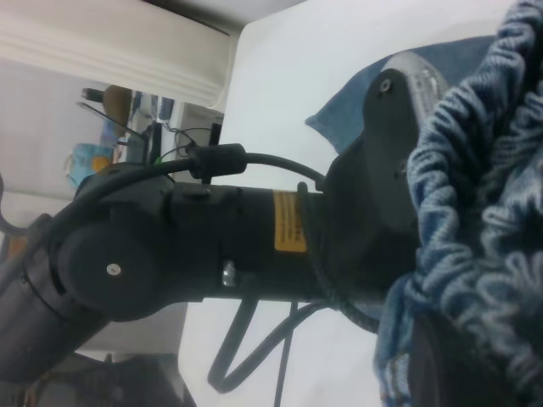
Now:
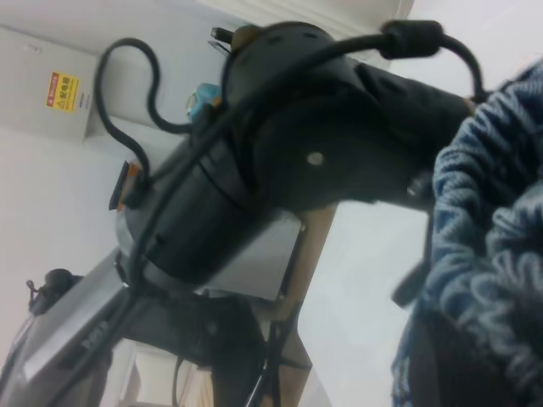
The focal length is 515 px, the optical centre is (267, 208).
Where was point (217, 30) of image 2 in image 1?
[88, 91]
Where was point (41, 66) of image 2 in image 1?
out of view
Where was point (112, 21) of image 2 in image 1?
out of view
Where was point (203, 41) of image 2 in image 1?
[74, 105]
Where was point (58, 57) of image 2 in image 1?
out of view
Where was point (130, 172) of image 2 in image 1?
[10, 245]
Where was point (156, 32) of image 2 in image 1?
[23, 100]
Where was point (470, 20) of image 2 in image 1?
[273, 64]
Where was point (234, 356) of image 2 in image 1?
out of view
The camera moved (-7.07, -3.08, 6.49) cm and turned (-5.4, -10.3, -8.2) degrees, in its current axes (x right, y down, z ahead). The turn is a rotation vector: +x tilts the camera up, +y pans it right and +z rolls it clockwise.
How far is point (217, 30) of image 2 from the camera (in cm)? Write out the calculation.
Match in image 1: (88, 91)
Lens distortion: small
With the camera's turn undone = (88, 91) rotated by (5.4, 10.3, 8.2) degrees = (204, 27)
Parallax in x = 204 − 217 = -13 px
Pixels from centre = 204 − 267 = -63 px
Depth = (focal length × move right − pixels from centre × move ahead) ÷ parallax = (515 × (-7.07) − (-63) × 6.49) ÷ (-13) = (-3641.05 − (-408.87)) ÷ (-13) = -3232.18 ÷ (-13) = 248.6 cm
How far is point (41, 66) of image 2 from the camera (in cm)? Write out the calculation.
Match in image 1: out of view, so can't triangulate
Estimated depth ≈ 264.6 cm
